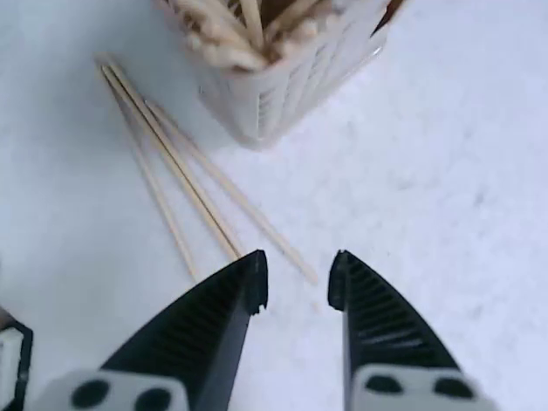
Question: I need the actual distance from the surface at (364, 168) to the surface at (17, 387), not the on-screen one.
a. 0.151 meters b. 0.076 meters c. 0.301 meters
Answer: c.

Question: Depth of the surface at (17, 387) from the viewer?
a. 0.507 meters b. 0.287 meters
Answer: b.

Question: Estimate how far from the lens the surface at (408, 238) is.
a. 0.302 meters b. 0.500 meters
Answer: a.

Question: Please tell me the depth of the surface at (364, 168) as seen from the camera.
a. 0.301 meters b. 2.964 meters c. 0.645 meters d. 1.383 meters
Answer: a.

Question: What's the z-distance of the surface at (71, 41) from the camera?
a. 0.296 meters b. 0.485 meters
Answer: a.

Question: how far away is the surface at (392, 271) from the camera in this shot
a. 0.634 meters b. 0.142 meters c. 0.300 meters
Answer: c.

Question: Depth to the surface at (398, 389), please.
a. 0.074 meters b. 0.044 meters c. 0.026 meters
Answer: a.

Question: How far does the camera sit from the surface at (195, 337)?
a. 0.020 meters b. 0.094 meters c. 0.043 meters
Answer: b.

